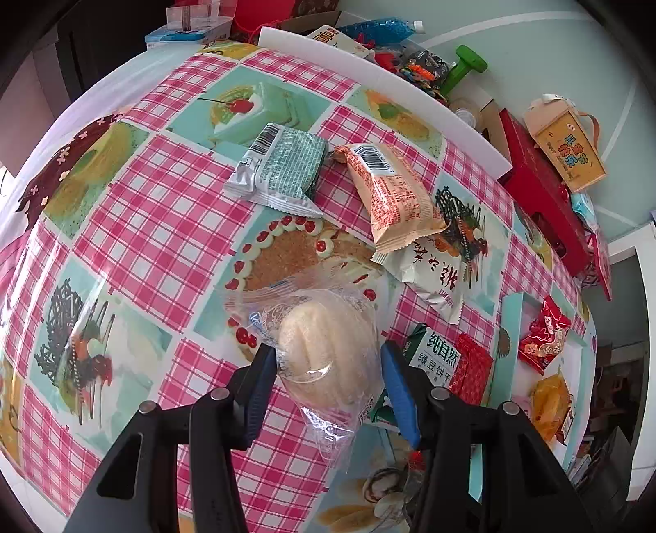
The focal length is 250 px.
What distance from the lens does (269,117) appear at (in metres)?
0.185

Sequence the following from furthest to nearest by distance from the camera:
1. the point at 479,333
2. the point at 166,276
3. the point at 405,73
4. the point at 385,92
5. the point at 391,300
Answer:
1. the point at 405,73
2. the point at 385,92
3. the point at 479,333
4. the point at 391,300
5. the point at 166,276

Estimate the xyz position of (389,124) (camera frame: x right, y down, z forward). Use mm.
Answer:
(65, -162, 218)

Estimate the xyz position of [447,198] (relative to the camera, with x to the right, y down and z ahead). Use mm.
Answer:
(121, -85, 224)

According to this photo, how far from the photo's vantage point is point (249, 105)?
181 millimetres

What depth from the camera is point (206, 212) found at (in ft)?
0.507

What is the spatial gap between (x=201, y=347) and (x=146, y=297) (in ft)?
0.161

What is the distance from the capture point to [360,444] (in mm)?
149

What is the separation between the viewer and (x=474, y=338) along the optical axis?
0.667 ft

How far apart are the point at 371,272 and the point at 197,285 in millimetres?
121

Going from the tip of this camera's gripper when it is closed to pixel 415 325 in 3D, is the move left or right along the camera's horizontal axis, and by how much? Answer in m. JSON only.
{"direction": "right", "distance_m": 0.069}

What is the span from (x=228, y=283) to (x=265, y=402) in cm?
8.5

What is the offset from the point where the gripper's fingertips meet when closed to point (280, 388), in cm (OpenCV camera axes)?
(-2.8, 3.1, 1.4)

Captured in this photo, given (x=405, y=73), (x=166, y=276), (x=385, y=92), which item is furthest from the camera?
(x=405, y=73)

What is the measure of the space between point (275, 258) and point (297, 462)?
0.136 metres

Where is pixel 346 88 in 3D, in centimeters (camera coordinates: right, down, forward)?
(2.1, -20.9, 21.3)

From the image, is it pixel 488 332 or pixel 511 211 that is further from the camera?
pixel 511 211

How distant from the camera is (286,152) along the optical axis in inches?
6.11

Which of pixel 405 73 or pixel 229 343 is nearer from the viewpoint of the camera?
pixel 229 343

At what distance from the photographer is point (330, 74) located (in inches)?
8.37

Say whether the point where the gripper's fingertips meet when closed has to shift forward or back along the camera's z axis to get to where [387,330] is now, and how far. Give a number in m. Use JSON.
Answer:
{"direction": "forward", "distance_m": 0.046}

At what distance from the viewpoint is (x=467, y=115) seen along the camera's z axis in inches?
11.29

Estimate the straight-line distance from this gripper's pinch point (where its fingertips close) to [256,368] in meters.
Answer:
0.047

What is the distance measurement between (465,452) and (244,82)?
0.995 feet

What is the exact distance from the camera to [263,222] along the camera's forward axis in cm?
16.6

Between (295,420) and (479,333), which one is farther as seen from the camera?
(479,333)
